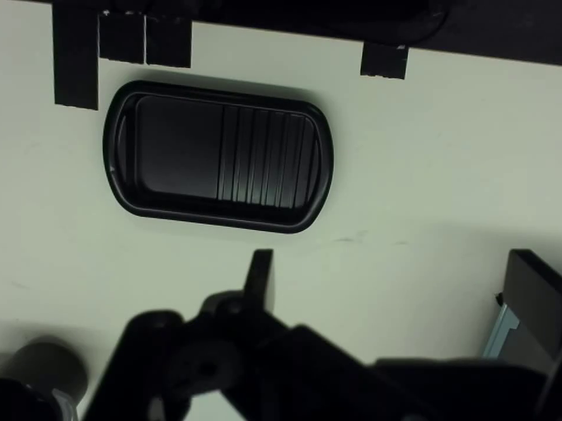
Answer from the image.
Q: What's the 3D distance the spot at (x=530, y=71) to the black tray at (x=219, y=155)?
A: 64.1 cm
B: 36.1 cm
A: B
Q: what depth is the black tray at (x=219, y=155) at
A: 36.2 cm
B: 25.8 cm
C: 50.9 cm
D: 18.4 cm
A: C
Q: i need the depth for the spot at (x=232, y=163)
A: 51.1 cm
B: 100.2 cm
A: A
Q: What is the depth value of the spot at (x=555, y=130)?
A: 47.7 cm
B: 26.9 cm
A: A
Q: Measure how far the spot at (x=54, y=282) and the spot at (x=79, y=118) are from each other.
A: 22.0 cm
B: 10.2 cm
A: A
Q: Camera distance of the spot at (x=365, y=249)?
A: 78.9 cm
B: 170.1 cm
C: 115.8 cm
D: 53.7 cm
A: D
